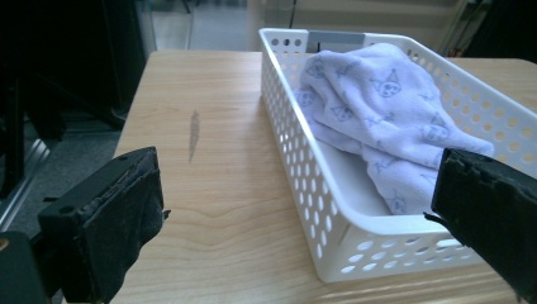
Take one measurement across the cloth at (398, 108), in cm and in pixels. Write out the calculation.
True span: about 9.6 cm
Opposite edges: (351, 152), (431, 78)
Span in the image = sqrt((431 - 351)^2 + (152 - 78)^2) = 109 px
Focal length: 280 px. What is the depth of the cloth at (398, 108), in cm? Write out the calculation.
Distance from the camera = focal length * true span / span in the image = 280 * 9.6 / 109 = 24.7 cm
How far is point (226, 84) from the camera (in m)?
0.385
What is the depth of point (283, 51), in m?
0.348
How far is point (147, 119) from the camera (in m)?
0.305
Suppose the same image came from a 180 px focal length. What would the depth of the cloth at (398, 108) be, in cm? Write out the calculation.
Distance from the camera = focal length * true span / span in the image = 180 * 9.6 / 109 = 15.9 cm
